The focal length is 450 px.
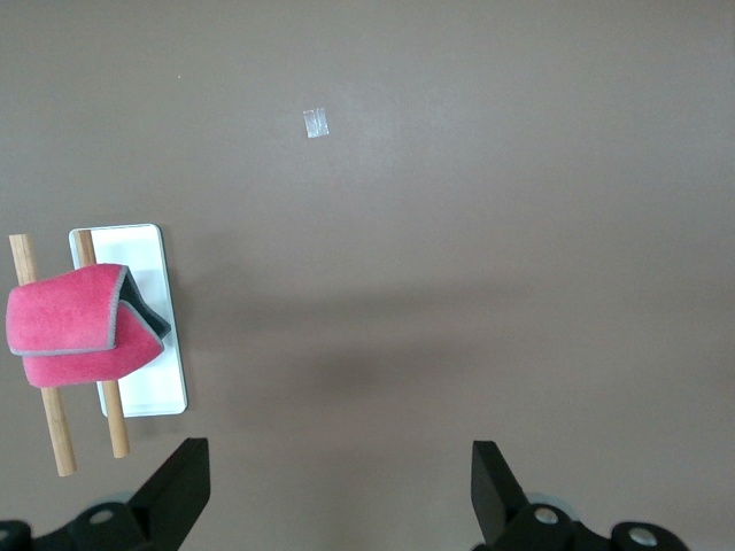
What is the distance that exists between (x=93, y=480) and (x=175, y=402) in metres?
0.165

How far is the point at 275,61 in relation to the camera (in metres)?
0.499

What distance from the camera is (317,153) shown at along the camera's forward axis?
0.515m

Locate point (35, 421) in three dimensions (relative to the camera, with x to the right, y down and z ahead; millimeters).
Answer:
(-435, 183, 570)

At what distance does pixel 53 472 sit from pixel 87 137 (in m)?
0.435

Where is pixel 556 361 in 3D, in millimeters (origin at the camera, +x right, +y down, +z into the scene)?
(233, 101, 556)

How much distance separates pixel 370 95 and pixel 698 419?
580mm

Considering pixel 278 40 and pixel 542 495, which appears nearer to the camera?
pixel 278 40

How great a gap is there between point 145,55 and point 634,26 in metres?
0.550

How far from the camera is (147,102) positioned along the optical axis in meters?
0.506

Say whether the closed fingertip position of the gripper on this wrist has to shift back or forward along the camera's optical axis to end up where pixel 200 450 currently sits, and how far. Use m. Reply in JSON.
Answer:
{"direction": "back", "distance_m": 0.022}

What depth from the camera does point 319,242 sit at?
53.2 centimetres

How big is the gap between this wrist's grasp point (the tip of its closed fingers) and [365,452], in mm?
444

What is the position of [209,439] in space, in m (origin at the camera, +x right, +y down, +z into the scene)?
(-0.209, 0.206, 0.574)

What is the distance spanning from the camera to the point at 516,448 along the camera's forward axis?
576mm

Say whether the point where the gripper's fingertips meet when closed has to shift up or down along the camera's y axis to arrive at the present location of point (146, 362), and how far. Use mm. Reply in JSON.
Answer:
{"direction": "down", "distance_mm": 26}

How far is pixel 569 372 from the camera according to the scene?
55.9cm

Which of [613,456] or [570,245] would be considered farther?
[613,456]

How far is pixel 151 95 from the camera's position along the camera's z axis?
505 millimetres

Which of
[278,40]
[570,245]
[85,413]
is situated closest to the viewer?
[278,40]

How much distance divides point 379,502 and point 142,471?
0.315 metres

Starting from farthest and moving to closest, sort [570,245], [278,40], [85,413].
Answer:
[85,413]
[570,245]
[278,40]

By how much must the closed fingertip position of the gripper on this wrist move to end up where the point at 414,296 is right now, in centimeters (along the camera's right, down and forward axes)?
(6.3, -4.2, 37.9)

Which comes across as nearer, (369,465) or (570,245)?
(570,245)

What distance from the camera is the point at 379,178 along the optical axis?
1.706ft

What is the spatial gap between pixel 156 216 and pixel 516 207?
1.400ft

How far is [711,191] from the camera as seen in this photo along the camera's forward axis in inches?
20.54
